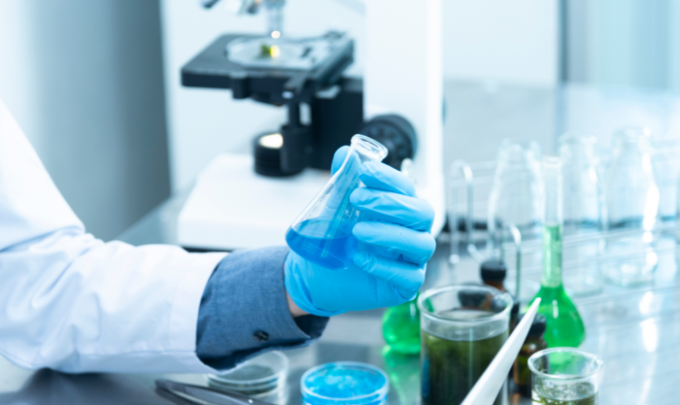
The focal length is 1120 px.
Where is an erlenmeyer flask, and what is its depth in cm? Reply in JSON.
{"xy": [334, 212], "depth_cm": 73.5}
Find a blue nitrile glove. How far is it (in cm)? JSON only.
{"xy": [376, 250], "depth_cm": 75.8}
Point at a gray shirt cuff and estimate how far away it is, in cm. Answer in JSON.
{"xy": [250, 310], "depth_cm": 85.9}
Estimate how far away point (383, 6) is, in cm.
105.1
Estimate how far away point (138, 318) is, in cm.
87.9
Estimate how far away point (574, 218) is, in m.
1.11
